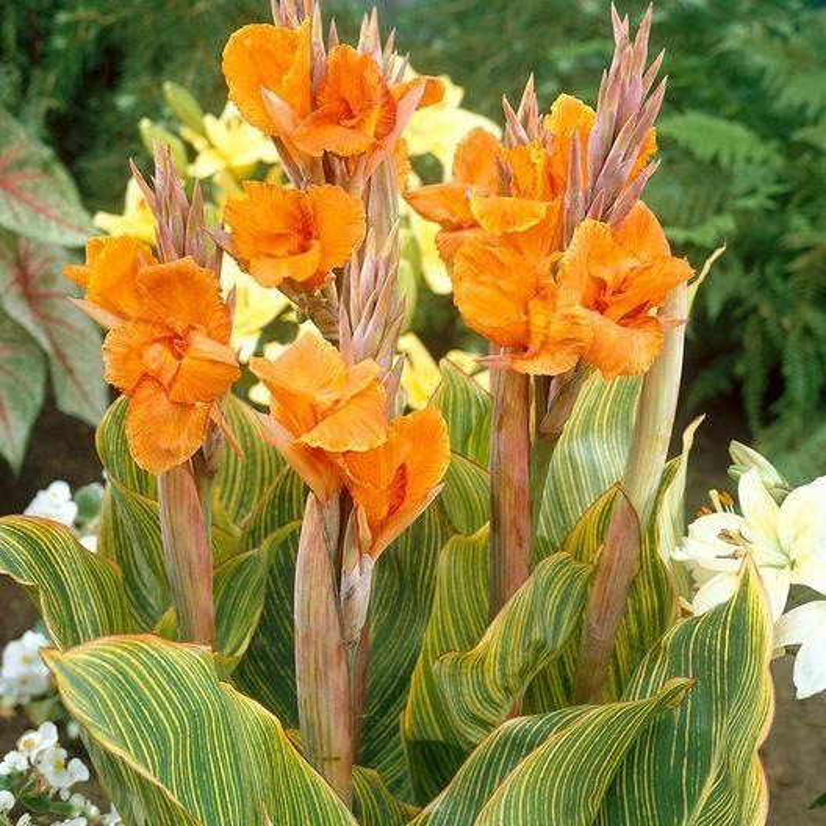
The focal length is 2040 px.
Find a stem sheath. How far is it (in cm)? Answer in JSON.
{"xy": [323, 660], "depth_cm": 144.1}
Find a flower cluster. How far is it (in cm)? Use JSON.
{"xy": [562, 229], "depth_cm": 144.1}
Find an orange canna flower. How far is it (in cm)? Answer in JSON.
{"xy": [171, 362], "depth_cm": 139.1}
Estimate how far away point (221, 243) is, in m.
1.464
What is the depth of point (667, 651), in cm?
151.4
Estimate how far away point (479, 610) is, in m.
1.703
